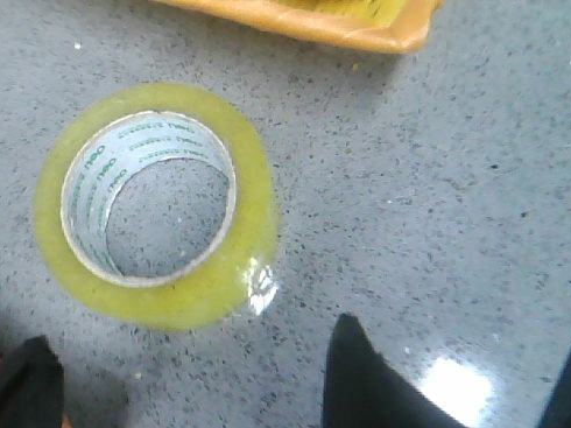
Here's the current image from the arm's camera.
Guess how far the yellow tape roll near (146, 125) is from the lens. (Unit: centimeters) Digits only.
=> 27.2
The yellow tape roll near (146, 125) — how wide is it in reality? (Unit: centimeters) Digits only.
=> 11.0
